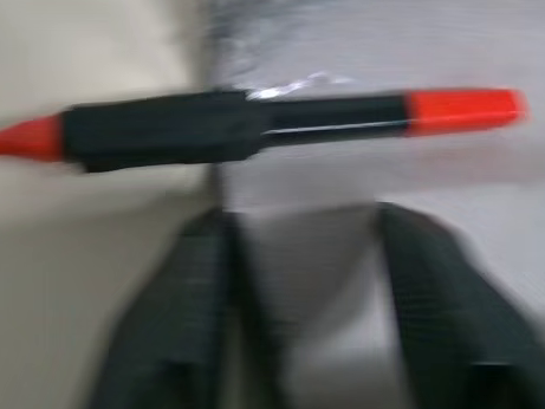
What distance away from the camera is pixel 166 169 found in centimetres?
10.4

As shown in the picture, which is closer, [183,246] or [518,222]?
[183,246]

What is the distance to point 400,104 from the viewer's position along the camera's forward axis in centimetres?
11.0

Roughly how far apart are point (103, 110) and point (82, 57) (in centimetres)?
2.5

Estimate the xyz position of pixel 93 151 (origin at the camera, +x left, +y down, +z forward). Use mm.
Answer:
(37, -11, 97)

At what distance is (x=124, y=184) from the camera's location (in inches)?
4.06

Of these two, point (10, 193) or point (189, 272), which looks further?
point (10, 193)

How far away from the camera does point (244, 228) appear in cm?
10.0

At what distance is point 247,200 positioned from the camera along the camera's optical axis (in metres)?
0.10

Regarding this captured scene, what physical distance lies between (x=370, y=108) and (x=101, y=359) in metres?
0.08

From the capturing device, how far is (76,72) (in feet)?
0.37

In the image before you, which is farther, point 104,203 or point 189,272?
point 104,203

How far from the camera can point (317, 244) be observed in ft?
0.33

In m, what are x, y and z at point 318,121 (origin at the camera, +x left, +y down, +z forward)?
(-0.010, -0.018, 0.105)

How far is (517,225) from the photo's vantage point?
0.368 feet

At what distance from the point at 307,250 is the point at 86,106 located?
0.06m

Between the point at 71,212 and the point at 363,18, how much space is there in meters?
0.09

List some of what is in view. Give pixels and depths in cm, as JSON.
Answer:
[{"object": "marker", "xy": [235, 124], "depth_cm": 10.4}, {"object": "case", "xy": [414, 25], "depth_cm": 12.3}]
